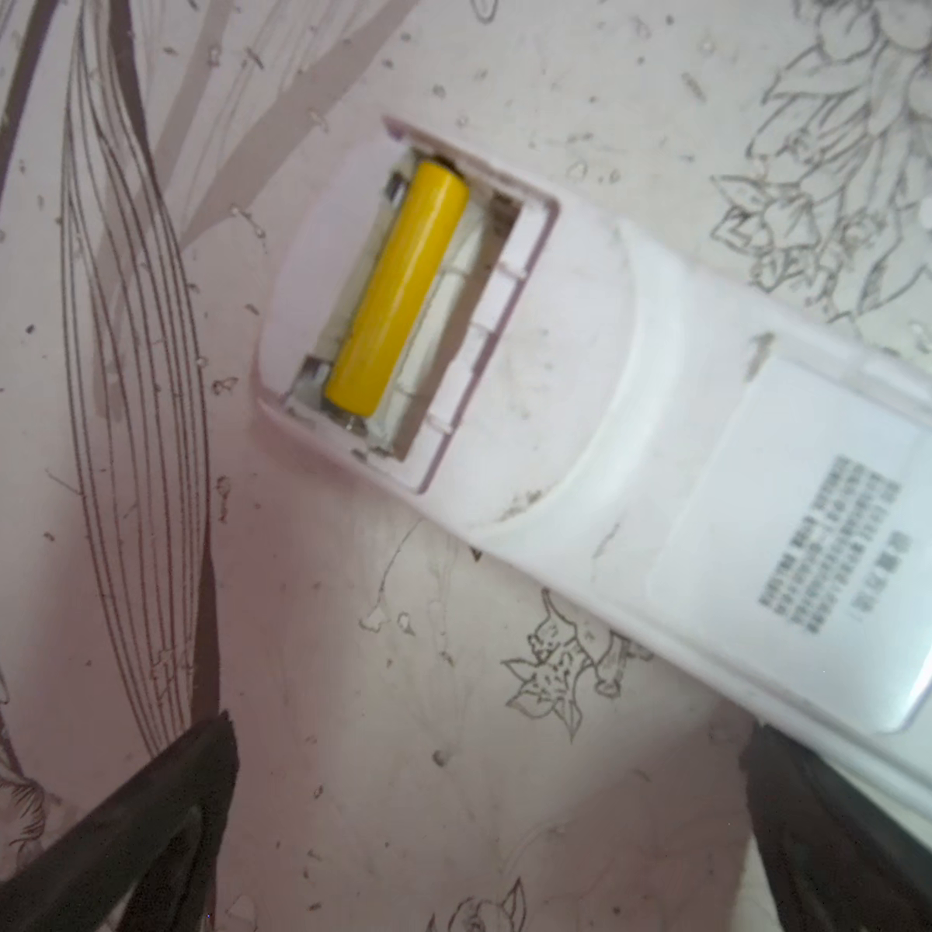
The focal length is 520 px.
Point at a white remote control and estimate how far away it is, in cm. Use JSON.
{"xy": [658, 451], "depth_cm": 8.3}
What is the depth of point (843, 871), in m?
0.07
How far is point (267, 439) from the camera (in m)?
0.11
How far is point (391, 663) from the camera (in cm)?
10.9
